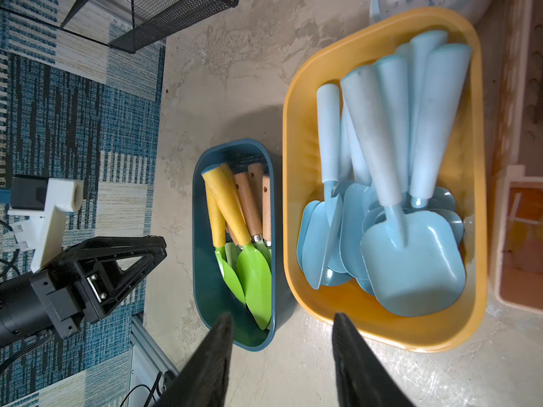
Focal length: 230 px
Q1. For the log: distance between the point at (x=115, y=42) and the point at (x=231, y=285) (cm)?
A1. 46.6 centimeters

Q2. Under 10 centimeters from the camera, the point at (x=388, y=39)?
A2. no

Q3. Would you say the point at (x=359, y=126) or the point at (x=28, y=19) is farther from the camera?
A3. the point at (x=28, y=19)

